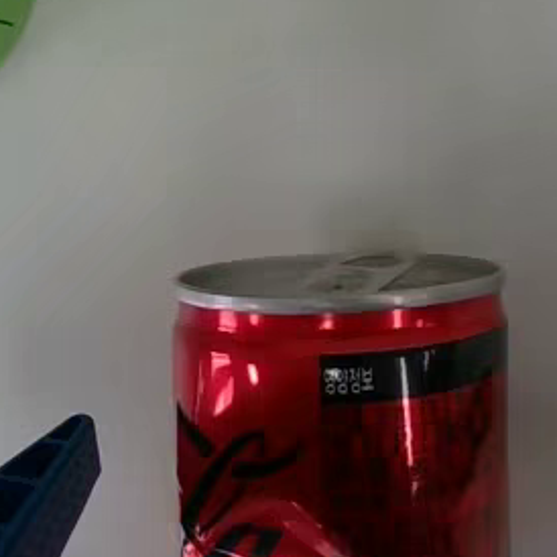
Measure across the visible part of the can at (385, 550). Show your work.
Actual span ≈ 4.9 cm
Endpoints: (182, 553), (509, 549)
Apparent span = √((509 - 182)² + (553 - 549)²) = 327 px
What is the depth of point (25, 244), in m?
0.169
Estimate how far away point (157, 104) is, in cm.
16.2
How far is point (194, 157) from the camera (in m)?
0.161
